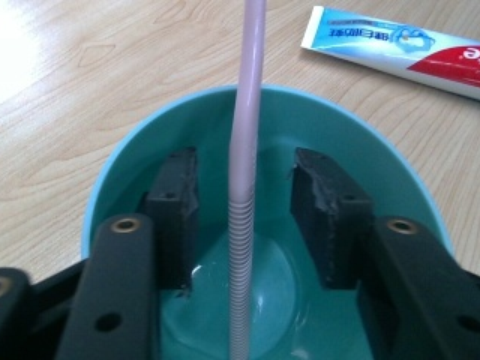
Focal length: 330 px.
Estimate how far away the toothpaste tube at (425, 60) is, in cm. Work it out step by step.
Physical span ≈ 3.6 cm
Endpoints: (421, 81), (433, 31)
Apparent span = √((433 - 421)² + (81 - 31)²) = 51 px
Distance from the camera = focal length × physical span / apparent span = 330 × 3.6 / 51 = 23.3 cm
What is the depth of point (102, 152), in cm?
19.5
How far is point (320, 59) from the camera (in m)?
0.249
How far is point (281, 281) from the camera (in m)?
0.167
